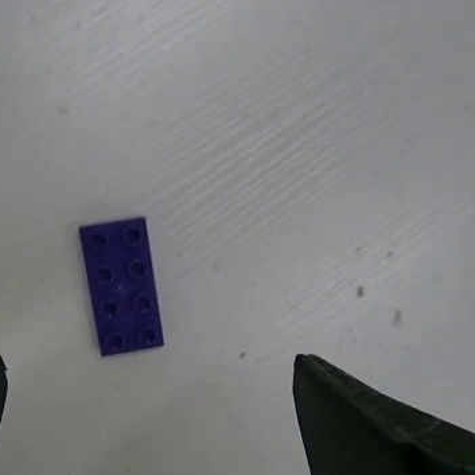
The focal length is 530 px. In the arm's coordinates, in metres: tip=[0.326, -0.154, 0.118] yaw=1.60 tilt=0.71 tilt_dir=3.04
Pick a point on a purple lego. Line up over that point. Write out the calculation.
Purple lego: pixel (116, 246)
Where the gripper would land: (129, 301)
Error right in the picture ≈ -0.006 m
Error up in the picture ≈ 0.025 m
Picture right, in the arm's axes = (cos(yaw), sin(yaw)) = (cos(1.60), sin(1.60)) = (-0.029, 1.000)
Picture up, in the arm's axes = (-sin(yaw), cos(yaw)) = (-1.000, -0.029)
Move = error right × picture right + error up × picture up = -0.006 × (-0.029, 1.000) + 0.025 × (-1.000, -0.029) = (-0.025, -0.007) m
Target = tip + move = (0.326, -0.154) + (-0.025, -0.007) = (0.301, -0.161) m
Length of the move = √((-0.025)² + (-0.007)²) = 0.026 m
Lined up before the move (within 0.02 m)? 0.026 ≥ 0.02, so no
